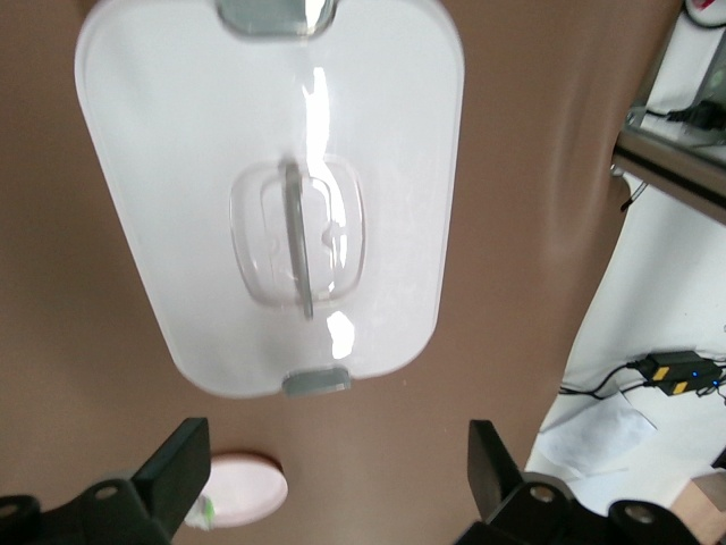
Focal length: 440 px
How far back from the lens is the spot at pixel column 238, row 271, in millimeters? Around 334 millimeters
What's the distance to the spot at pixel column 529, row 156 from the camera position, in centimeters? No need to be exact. Around 50 centimeters
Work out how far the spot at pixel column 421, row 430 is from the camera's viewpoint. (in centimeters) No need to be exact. Around 77 centimeters
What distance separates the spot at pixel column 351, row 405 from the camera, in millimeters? Around 691 millimeters
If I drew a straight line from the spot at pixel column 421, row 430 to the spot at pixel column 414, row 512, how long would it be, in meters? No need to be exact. Around 0.29 meters
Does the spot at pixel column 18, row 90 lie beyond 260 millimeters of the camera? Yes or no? Yes
